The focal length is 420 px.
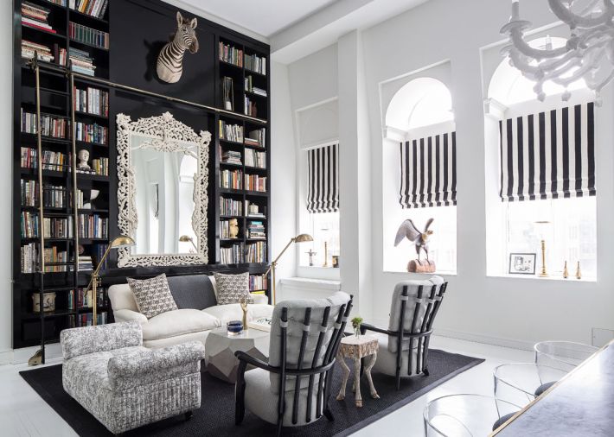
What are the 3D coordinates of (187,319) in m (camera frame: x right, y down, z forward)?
(-1.32, 1.12, 4.69)

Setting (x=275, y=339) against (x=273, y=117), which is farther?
(x=273, y=117)

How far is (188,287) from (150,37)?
3.47m

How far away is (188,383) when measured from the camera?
10.0ft

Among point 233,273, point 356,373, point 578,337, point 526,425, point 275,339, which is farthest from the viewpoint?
point 233,273

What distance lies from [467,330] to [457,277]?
67 cm

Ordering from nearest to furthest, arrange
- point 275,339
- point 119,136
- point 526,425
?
point 526,425, point 275,339, point 119,136

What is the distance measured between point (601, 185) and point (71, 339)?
532 centimetres

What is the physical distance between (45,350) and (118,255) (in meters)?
1.31

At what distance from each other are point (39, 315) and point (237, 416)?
3028 millimetres

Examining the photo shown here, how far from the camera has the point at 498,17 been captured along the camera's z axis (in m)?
5.12

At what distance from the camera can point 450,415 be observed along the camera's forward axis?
105cm

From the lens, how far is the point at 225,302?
5559mm

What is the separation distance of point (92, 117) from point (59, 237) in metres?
1.56

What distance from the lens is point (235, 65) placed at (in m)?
6.77

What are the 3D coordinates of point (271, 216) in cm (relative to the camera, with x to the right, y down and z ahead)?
(-60, -4, 734)

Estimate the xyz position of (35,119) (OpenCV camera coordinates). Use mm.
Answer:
(-3052, -1115, 4781)

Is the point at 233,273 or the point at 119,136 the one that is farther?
the point at 233,273

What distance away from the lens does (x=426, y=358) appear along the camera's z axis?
156 inches

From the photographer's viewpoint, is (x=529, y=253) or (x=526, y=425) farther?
(x=529, y=253)

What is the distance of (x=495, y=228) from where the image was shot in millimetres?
5441

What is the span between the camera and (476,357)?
15.0 feet

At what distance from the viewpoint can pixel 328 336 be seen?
2820 mm
